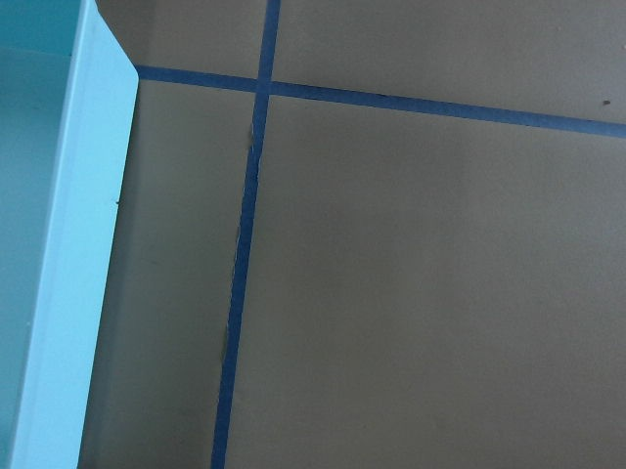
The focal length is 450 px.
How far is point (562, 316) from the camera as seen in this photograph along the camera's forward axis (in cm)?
34.1

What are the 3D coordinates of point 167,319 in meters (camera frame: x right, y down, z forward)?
(-0.108, 0.064, 0.333)

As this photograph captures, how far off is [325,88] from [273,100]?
4.0cm

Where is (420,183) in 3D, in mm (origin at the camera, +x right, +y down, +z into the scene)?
(80, -38, 340)

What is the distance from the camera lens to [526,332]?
0.340 meters

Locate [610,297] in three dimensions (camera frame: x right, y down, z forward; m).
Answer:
(0.225, 0.049, 0.342)

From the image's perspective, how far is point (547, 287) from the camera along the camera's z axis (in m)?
0.341

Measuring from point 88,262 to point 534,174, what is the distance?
1.056 ft

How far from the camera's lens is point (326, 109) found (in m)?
0.339

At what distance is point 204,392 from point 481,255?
0.229 metres

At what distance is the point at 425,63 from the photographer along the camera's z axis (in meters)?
0.342

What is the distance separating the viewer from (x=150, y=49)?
0.337 m

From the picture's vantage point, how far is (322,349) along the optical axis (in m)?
0.336

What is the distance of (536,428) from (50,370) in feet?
1.093

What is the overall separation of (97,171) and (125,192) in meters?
0.054

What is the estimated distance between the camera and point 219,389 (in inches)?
13.09

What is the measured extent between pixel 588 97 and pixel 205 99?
0.291 metres

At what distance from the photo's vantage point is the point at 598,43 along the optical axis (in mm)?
346
